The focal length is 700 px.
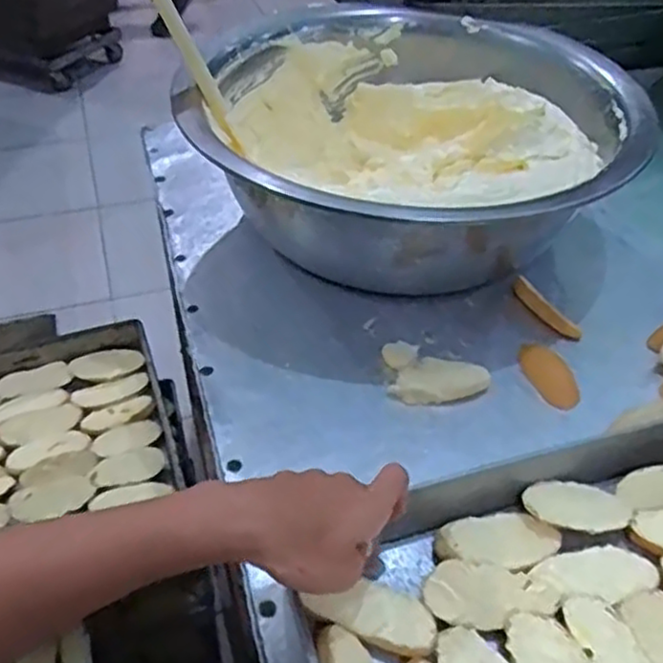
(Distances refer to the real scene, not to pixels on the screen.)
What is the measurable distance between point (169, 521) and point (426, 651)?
8.05 inches

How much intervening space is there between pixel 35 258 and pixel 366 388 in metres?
1.31

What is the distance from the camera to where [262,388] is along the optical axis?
62.4cm

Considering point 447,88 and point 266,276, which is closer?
point 266,276

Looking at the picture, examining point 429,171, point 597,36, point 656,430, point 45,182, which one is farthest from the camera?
point 45,182

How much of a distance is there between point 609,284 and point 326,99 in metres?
0.42

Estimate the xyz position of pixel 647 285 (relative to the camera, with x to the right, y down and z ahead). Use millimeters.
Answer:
(329, -48, 733)

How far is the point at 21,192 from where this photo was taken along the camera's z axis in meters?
1.81

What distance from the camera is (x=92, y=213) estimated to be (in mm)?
1759

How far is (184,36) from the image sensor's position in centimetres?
69.6

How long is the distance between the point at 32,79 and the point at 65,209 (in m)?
0.66

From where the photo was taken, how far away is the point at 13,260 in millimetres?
1671

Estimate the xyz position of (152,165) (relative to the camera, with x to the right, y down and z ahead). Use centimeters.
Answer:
(-22.4, -20.7, 87.0)

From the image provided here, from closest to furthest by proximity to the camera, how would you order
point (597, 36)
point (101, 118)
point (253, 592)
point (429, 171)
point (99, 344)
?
point (253, 592) < point (429, 171) < point (99, 344) < point (597, 36) < point (101, 118)

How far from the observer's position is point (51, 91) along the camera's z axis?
7.144 ft

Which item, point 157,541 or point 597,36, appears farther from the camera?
point 597,36

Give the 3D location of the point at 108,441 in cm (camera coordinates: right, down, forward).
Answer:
(-26.8, 13.2, 84.6)

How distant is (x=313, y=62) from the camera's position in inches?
34.06

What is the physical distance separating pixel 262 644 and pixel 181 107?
0.49 m

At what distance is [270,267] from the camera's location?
2.453 feet

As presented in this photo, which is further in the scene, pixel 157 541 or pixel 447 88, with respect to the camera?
pixel 447 88

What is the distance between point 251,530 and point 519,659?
209 mm

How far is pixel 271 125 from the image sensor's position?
0.84 m
